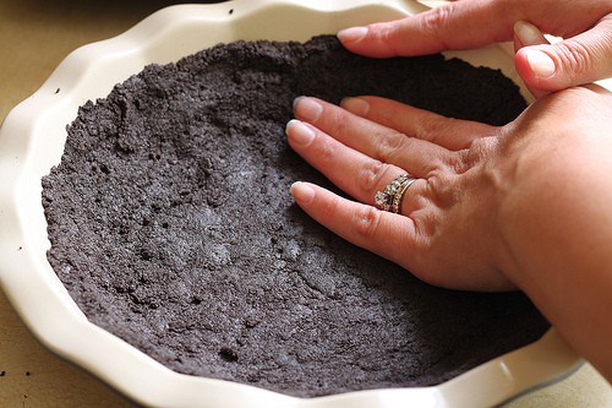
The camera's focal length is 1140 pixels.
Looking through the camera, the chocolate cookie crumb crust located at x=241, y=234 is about 51.6cm away.
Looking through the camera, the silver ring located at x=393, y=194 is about 50.5cm away.
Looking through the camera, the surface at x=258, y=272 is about 50.0cm away.
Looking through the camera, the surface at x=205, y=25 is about 54.2cm away.
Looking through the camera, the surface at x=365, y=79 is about 55.7cm away.
